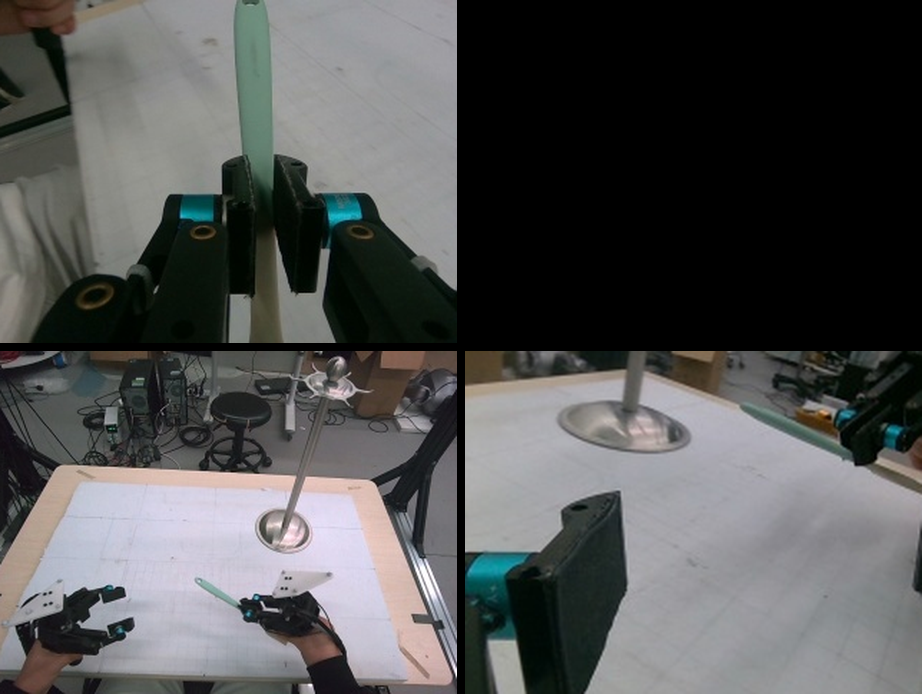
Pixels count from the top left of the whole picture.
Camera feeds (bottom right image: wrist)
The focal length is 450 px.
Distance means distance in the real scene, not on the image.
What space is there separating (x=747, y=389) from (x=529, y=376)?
1609 mm

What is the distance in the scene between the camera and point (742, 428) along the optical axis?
600mm

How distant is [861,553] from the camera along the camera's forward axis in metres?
0.364

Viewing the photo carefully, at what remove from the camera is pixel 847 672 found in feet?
0.805

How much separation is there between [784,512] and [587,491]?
0.173m

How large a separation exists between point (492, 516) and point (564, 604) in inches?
10.43

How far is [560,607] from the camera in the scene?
72mm

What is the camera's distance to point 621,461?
0.430m

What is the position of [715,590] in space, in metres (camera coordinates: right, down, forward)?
(0.015, 0.043, 0.287)

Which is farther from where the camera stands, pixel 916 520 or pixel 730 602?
pixel 916 520

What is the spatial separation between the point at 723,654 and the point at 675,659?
2.8 centimetres

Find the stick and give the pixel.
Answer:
[789, 428]

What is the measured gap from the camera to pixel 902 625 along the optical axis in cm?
29.1

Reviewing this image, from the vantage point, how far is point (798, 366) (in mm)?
3722

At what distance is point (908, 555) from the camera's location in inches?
14.80

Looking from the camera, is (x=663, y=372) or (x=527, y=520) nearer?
(x=527, y=520)

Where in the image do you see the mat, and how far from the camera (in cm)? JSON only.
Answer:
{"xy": [723, 563], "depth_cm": 31.4}

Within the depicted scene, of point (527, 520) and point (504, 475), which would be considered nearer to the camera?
point (527, 520)

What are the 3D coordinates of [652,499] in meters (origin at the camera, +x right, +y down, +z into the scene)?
(-0.033, -0.019, 0.375)
